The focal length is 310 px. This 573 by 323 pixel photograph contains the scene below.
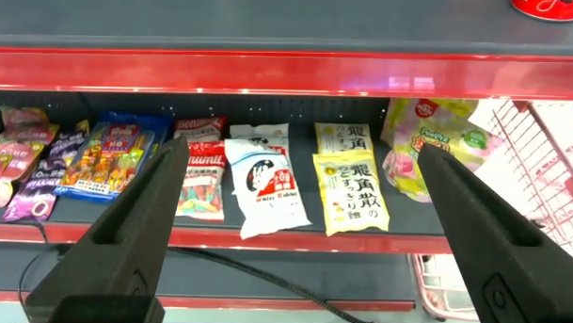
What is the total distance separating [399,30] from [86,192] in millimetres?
559

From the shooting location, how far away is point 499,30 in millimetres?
260

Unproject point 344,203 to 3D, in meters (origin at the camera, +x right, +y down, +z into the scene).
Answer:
(0.103, 0.075, 0.551)

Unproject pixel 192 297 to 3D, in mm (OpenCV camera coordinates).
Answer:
(-235, 339, 767)

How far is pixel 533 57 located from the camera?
0.824 feet

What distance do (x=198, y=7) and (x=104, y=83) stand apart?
0.11 metres

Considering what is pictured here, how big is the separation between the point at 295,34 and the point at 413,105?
0.33 meters

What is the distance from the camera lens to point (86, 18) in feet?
0.92

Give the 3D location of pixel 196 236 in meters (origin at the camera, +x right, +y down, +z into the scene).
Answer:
(-0.156, 0.130, 0.533)

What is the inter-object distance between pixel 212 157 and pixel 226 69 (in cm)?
35.0

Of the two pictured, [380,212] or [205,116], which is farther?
[205,116]

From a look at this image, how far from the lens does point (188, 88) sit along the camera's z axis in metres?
0.27

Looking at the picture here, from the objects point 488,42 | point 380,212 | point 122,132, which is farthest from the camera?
point 122,132

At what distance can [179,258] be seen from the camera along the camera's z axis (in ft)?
2.74

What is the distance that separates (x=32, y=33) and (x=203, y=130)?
38.6 cm

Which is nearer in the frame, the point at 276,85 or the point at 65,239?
the point at 276,85

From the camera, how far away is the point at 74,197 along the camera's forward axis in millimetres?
554

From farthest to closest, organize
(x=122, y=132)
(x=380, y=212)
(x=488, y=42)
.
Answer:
(x=122, y=132) → (x=380, y=212) → (x=488, y=42)

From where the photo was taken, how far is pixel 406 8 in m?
0.28

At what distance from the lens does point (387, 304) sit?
2.536 feet

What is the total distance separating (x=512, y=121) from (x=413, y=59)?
15.75 inches

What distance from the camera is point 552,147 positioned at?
447 mm
